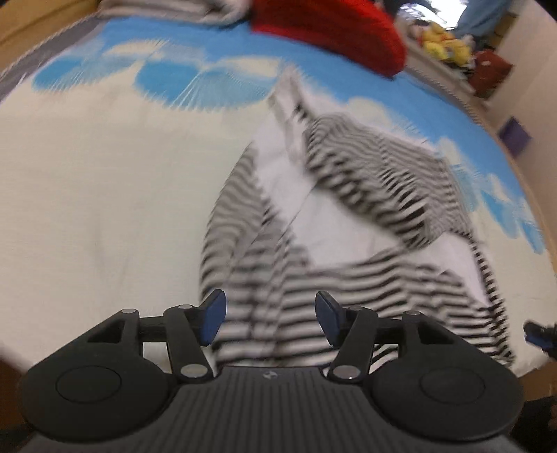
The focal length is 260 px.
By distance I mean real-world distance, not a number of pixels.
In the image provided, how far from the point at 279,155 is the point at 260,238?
0.466 feet

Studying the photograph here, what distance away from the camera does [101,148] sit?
0.898 ft

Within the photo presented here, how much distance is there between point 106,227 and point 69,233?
0.152 feet

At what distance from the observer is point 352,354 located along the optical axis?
0.220ft

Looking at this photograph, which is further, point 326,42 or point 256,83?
point 326,42

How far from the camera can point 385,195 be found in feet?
1.024

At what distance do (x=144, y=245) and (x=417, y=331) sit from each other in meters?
0.238

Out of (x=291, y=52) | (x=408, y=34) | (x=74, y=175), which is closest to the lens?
(x=74, y=175)

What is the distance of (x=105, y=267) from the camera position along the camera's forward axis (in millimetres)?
210

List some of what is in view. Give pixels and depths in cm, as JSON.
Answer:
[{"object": "striped garment", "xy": [365, 209], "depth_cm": 31.3}, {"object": "blue-and-cream bedspread", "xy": [104, 191], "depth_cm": 24.8}]

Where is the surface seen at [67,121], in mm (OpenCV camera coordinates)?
(-317, -171, 278)

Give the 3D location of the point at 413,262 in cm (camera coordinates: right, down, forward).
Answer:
(18.5, 3.8, 30.4)

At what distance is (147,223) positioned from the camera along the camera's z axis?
24.5cm

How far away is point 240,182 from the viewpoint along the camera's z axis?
0.278 meters

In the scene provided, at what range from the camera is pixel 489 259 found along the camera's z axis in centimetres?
38.1

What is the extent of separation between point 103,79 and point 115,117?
149 millimetres

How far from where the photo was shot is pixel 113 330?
0.076 m
